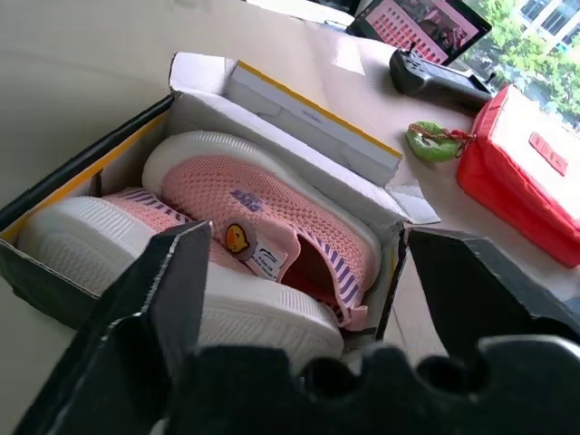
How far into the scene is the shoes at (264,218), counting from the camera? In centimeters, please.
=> Depth: 18.5 centimeters.
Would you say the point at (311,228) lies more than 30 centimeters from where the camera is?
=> no
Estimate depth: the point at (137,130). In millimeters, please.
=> The camera is 199 millimeters from the point at (137,130).
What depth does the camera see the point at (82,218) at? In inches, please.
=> It's about 5.7 inches away.
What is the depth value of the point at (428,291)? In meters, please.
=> Approximately 0.093 meters.
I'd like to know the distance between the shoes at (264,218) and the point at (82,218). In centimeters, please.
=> Around 8.2 centimeters, point to point.
